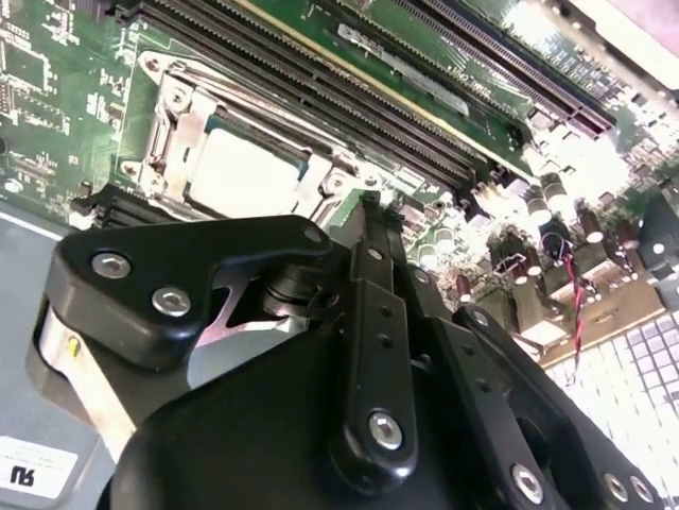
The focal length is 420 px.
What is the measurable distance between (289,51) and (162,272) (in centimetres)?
9.6

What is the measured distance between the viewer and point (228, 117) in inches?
6.32

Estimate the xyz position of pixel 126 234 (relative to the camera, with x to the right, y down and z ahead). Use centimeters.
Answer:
(-4.1, -0.4, 8.1)

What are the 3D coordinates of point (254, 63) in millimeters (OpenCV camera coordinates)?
(-29, -66, 145)

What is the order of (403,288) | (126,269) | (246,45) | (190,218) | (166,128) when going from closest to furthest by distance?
(126,269) → (403,288) → (246,45) → (166,128) → (190,218)

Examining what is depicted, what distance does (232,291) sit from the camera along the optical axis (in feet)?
0.33

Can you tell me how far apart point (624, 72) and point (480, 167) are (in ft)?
0.17

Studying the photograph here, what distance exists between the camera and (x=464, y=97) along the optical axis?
0.14m

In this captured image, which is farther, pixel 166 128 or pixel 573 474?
pixel 166 128

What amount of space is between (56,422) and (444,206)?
0.19 metres

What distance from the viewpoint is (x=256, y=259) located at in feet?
0.32

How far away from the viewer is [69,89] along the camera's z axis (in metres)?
0.17

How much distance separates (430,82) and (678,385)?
6.11 inches

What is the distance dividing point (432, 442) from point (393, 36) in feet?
0.40

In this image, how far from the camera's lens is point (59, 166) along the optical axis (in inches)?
7.68

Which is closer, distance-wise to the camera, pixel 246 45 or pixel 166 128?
pixel 246 45

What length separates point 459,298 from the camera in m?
0.22

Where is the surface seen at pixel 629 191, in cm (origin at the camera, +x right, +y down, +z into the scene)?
(11.6, -2.4, 16.6)

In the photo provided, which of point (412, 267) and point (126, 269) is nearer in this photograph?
point (126, 269)

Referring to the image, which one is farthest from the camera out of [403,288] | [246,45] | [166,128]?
[166,128]

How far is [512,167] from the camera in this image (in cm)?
12.8

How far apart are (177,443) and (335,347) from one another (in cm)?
3.7

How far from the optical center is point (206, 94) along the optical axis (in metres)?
0.15
